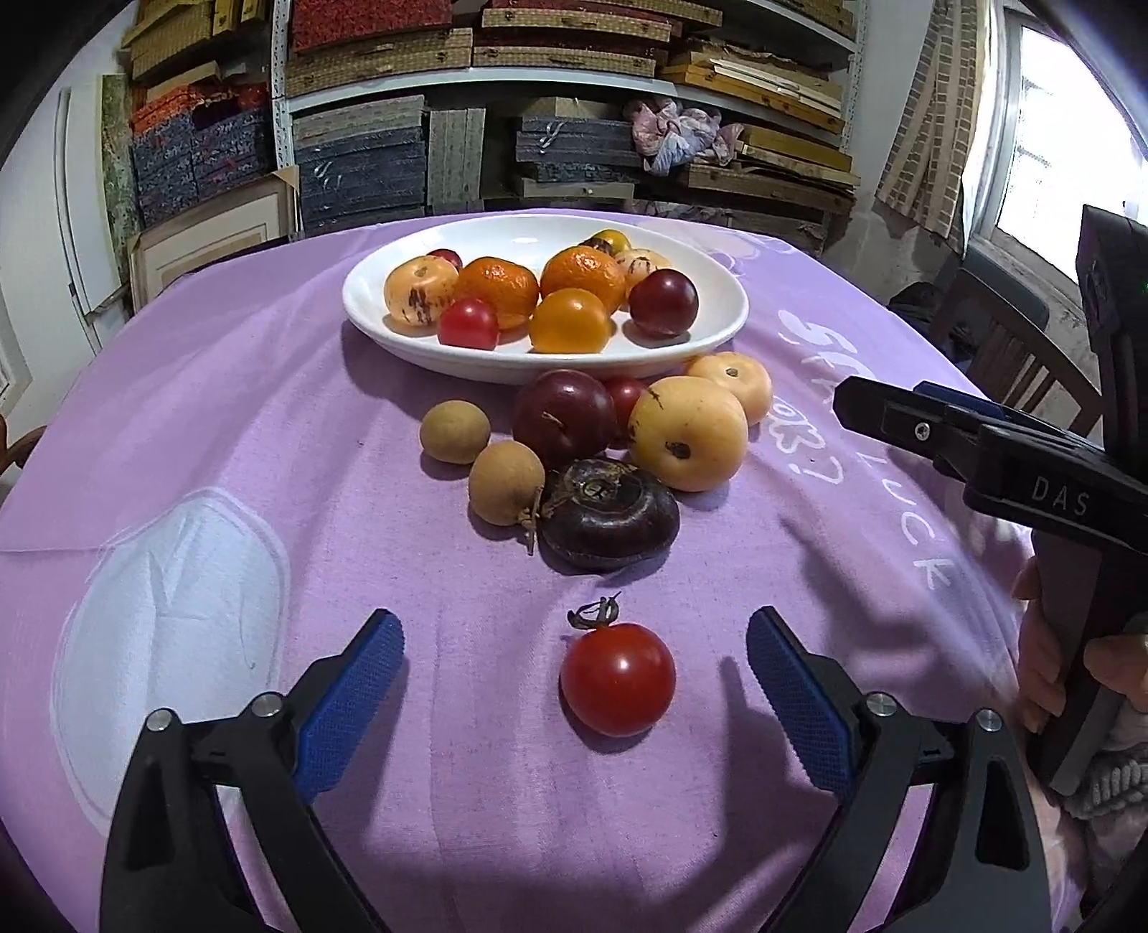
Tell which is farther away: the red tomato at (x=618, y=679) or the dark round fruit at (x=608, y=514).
dark round fruit
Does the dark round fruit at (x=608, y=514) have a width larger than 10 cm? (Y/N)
N.
